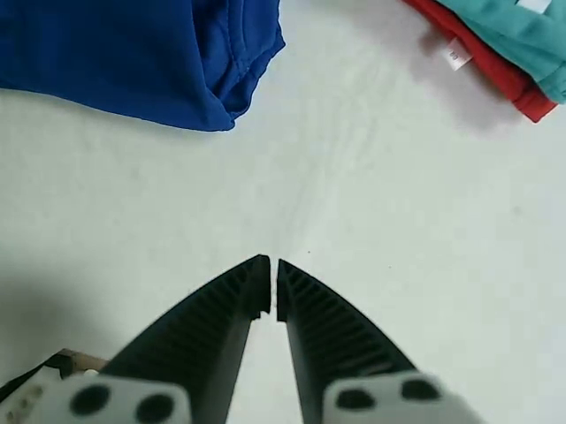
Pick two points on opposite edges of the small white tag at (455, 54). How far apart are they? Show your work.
Physical span ≈ 1.4 cm
Edges: (448, 46), (464, 64)
Span in pixels = sqrt((464 - 448)^2 + (64 - 46)^2) = 24 px
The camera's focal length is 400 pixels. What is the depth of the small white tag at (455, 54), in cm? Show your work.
Distance = focal length * physical span / span in pixels = 400 * 1.4 / 24 = 23.3 cm
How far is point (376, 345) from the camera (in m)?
0.090
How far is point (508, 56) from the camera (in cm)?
20.8
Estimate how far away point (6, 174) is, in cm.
21.4
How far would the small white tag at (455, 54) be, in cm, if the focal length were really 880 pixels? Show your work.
Distance = focal length * physical span / span in pixels = 880 * 1.4 / 24 = 51.3 cm
